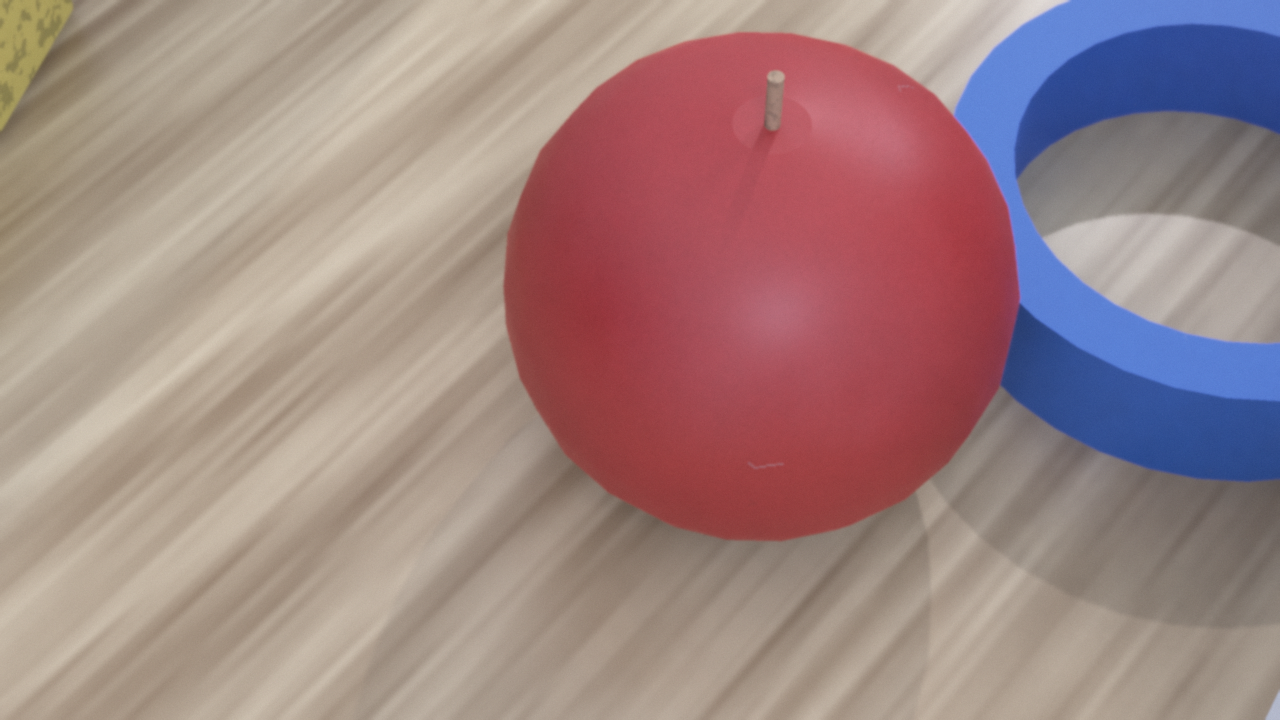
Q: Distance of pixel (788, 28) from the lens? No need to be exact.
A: 46 cm
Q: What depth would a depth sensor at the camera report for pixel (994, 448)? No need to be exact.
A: 40 cm
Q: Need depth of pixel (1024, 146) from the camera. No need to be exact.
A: 43 cm
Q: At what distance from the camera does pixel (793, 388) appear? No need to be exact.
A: 33 cm
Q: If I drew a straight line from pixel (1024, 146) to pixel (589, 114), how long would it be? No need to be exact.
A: 11 cm
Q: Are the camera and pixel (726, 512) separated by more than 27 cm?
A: yes
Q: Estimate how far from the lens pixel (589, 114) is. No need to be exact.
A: 35 cm
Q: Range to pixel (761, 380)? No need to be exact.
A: 33 cm
